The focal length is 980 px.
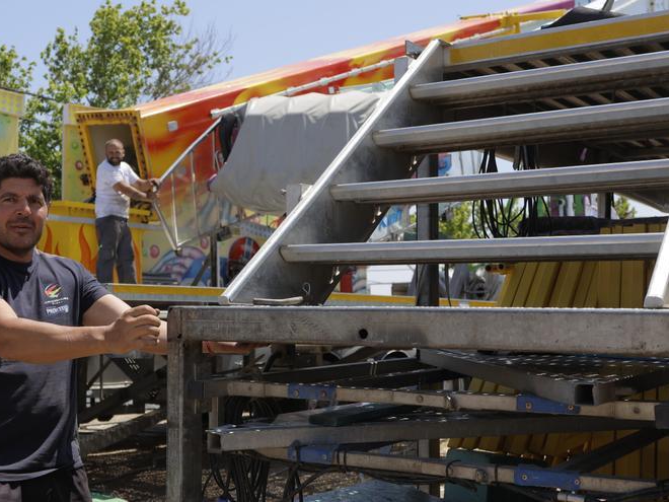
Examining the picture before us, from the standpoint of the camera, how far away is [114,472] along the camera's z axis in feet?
28.3

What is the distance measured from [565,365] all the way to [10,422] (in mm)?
2011

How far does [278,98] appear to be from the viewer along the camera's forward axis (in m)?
9.60

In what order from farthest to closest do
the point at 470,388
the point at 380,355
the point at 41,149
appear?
the point at 41,149 → the point at 380,355 → the point at 470,388

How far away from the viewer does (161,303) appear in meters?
7.84

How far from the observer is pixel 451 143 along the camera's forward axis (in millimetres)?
4163

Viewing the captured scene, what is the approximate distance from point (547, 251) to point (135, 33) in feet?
87.7

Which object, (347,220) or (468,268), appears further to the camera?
(468,268)

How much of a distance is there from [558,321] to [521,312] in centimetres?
11

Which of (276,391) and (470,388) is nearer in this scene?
(276,391)

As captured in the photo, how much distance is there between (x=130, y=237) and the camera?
9724 mm

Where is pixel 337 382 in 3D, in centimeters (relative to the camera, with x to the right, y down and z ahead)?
(1, 50, 374)

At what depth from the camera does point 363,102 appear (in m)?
9.32

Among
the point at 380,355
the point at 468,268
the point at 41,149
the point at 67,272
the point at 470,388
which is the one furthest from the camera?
the point at 41,149

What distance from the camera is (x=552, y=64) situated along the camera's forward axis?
4833mm

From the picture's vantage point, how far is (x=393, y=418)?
351cm

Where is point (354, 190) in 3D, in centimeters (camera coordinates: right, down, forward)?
(8, -24, 395)

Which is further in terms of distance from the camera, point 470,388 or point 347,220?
point 470,388

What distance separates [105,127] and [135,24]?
1915cm

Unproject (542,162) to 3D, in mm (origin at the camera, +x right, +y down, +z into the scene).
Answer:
(1222, -518, 5841)

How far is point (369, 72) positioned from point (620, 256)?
8.25m

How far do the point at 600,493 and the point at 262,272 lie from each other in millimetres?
1455

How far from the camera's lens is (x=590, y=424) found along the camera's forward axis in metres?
3.54
